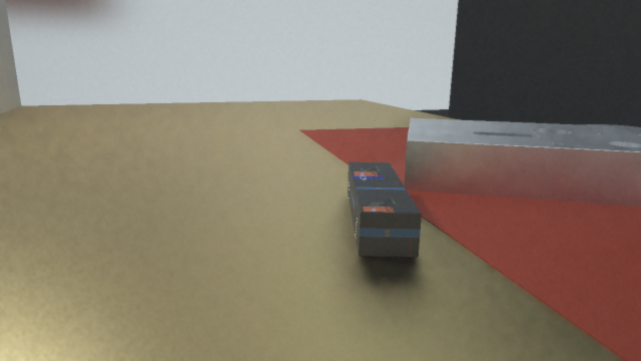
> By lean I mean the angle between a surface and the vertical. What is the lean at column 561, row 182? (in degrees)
0
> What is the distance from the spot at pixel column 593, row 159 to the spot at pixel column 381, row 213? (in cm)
21.0
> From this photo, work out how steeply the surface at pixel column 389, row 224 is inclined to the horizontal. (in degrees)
90
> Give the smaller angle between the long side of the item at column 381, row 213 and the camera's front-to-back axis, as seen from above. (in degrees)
0
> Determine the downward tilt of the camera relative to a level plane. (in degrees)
15
